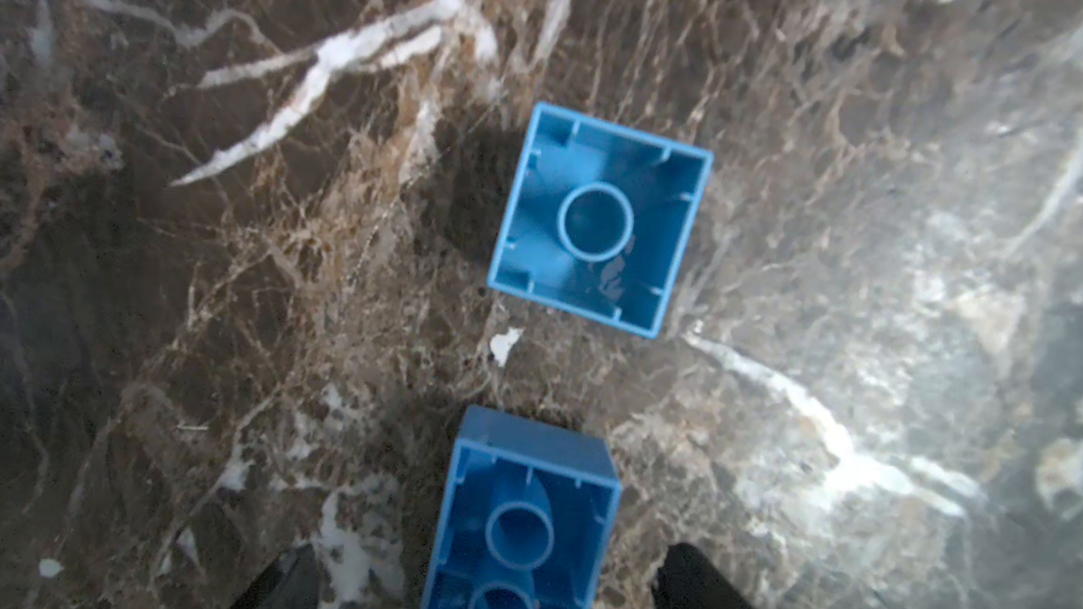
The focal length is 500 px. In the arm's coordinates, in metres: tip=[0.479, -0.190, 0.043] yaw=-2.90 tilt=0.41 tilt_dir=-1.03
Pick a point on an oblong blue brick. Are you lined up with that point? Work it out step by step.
Oblong blue brick: pixel (513, 585)
Going straight down, the gripper lands at: (483, 553)
Offset right in the picture ≈ 0.006 m
Offset up in the picture ≈ -0.005 m
Picture right, in the arm's axes = (cos(yaw), sin(yaw)) = (cos(-2.90), sin(-2.90)) = (-0.971, -0.239)
Picture up, in the arm's axes = (-sin(yaw), cos(yaw)) = (0.239, -0.971)
Move = offset right * picture right + offset up * picture up = 0.006 * (-0.971, -0.239) + (-0.005) * (0.239, -0.971) = (-0.007, 0.003) m
Target = tip + move = (0.479, -0.190) + (-0.007, 0.003) = (0.472, -0.187) m
Distance to move = sqrt((-0.007)^2 + 0.003^2) = 0.008 m
Lined up (within 0.02 m)? 0.008 < 0.02, so yes
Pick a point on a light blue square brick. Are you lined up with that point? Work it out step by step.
Light blue square brick: pixel (600, 220)
Going straight down, the gripper lands at: (483, 553)
Offset right in the picture ≈ 0.022 m
Offset up in the picture ≈ 0.061 m
Picture right, in the arm's axes = (cos(yaw), sin(yaw)) = (cos(-2.90), sin(-2.90)) = (-0.971, -0.239)
Picture up, in the arm's axes = (-sin(yaw), cos(yaw)) = (0.239, -0.971)
Move = offset right * picture right + offset up * picture up = 0.022 * (-0.971, -0.239) + 0.061 * (0.239, -0.971) = (-0.007, -0.064) m
Target = tip + move = (0.479, -0.190) + (-0.007, -0.064) = (0.472, -0.254) m
Distance to move = sqrt((-0.007)^2 + (-0.064)^2) = 0.064 m
Lined up (within 0.02 m)? 0.064 >= 0.02, so no
